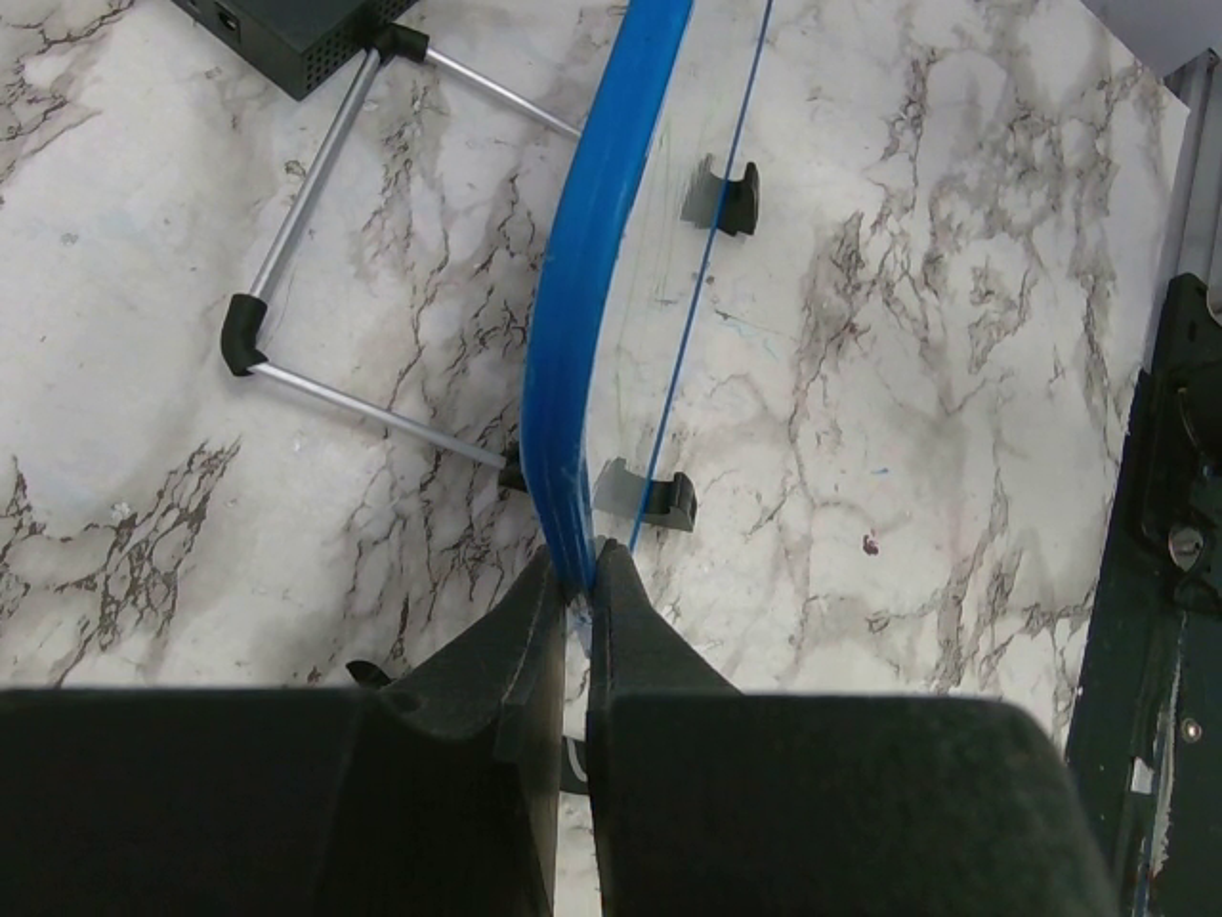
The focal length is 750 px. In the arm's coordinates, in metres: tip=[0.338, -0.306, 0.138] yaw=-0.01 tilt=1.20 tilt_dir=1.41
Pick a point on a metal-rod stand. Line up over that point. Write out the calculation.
Metal-rod stand: at (396, 39)
Where the gripper would land: (466, 617)
Offset right in the picture ≈ -0.044 m
Offset up in the picture ≈ 0.214 m
Picture right, in the arm's axes = (cos(yaw), sin(yaw)) = (cos(-0.01), sin(-0.01)) = (1.000, -0.010)
Picture up, in the arm's axes = (-sin(yaw), cos(yaw)) = (0.010, 1.000)
Move = offset right × picture right + offset up × picture up = -0.044 × (1.000, -0.010) + 0.214 × (0.010, 1.000) = (-0.042, 0.214) m
Target = tip + move = (0.338, -0.306) + (-0.042, 0.214) = (0.296, -0.092) m
Length of the move = √((-0.042)² + 0.214²) = 0.218 m
Lined up before moving (within 0.02 m)? 0.218 ≥ 0.02, so no
